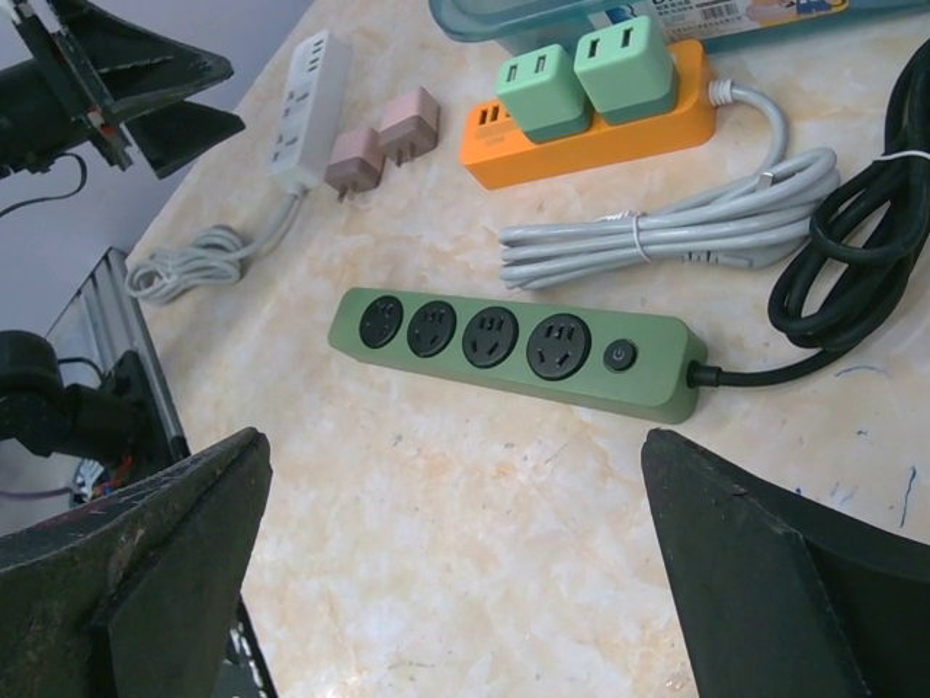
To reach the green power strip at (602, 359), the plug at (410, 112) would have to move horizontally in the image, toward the right.
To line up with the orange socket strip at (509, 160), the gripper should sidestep right.
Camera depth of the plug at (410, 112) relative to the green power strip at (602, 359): farther.
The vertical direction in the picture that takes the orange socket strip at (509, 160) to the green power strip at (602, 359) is down.
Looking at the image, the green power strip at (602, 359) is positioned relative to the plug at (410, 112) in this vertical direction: down.
